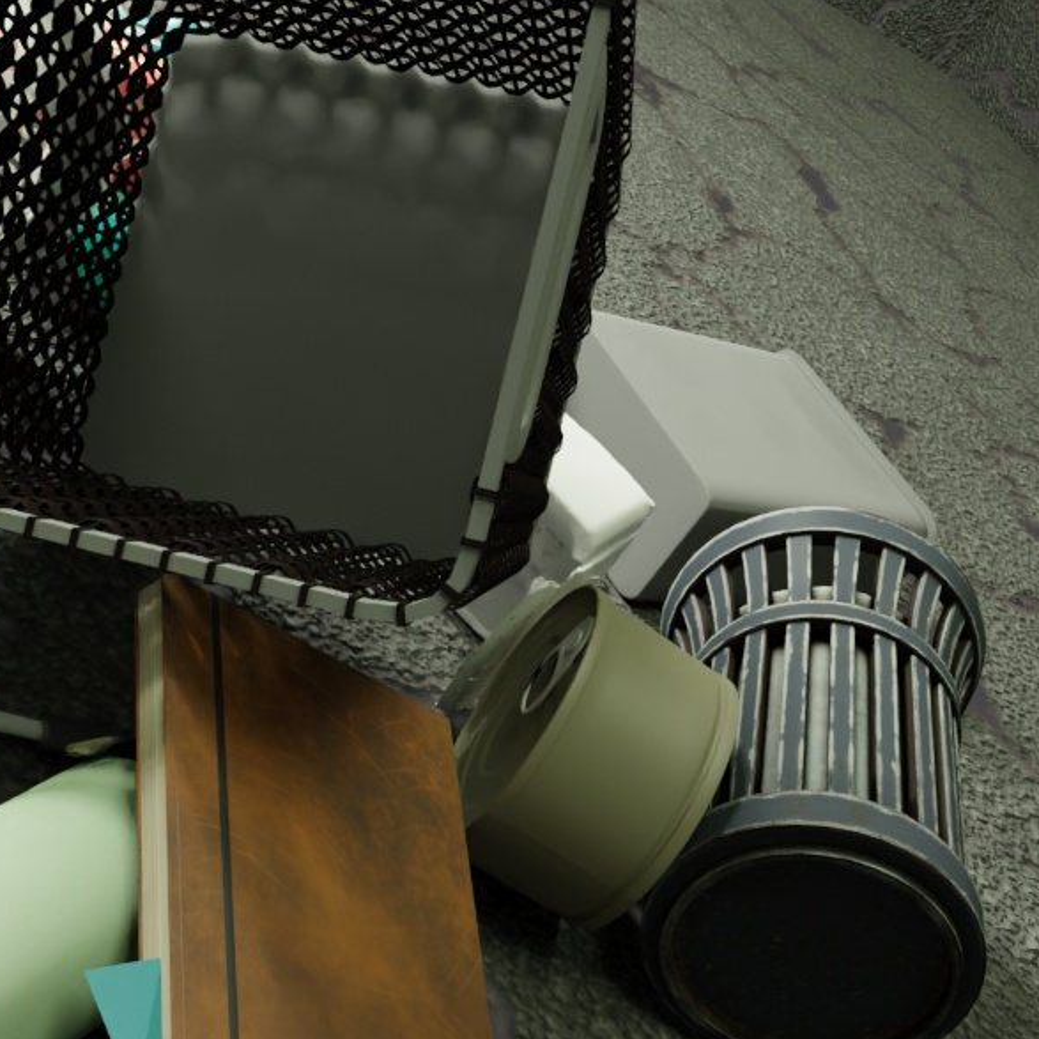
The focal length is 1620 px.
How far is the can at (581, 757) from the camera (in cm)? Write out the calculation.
Endpoints: (668, 640), (494, 878)
Physical size ≈ 12.5 cm
Size in pixels = √((668 - 494)² + (878 - 640)²) = 295 px
Distance = focal length × physical size / size in pixels = 1620 × 12.5 / 295 = 68.6 cm
